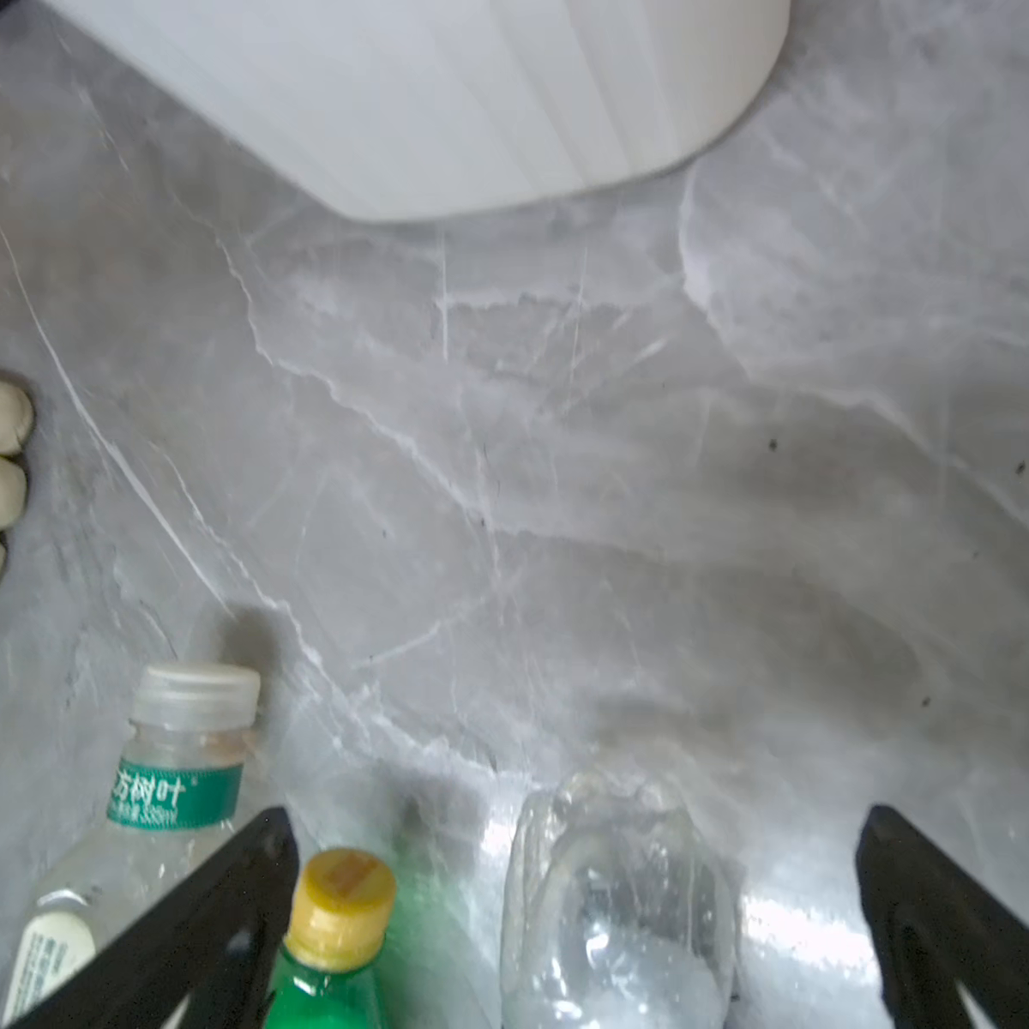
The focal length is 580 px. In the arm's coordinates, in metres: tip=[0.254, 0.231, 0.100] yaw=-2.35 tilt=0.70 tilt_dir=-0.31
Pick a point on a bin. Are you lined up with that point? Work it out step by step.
Bin: pixel (462, 90)
Where the gripper would land if it went straight down: (677, 732)
Offset right in the picture ≈ -0.040 m
Offset up in the picture ≈ 0.161 m
Picture right, in the arm's axes = (cos(yaw), sin(yaw)) = (cos(-2.35), sin(-2.35)) = (-0.703, -0.711)
Picture up, in the arm's axes = (-sin(yaw), cos(yaw)) = (0.711, -0.703)
Move = offset right * picture right + offset up * picture up = -0.040 * (-0.703, -0.711) + 0.161 * (0.711, -0.703) = (0.143, -0.085) m
Goal = tip + move = (0.254, 0.231) + (0.143, -0.085) = (0.397, 0.146) m
Length of the move = sqrt(0.143^2 + (-0.085)^2) = 0.166 m
Lined up (within 0.02 m)? 0.166 >= 0.02, so no
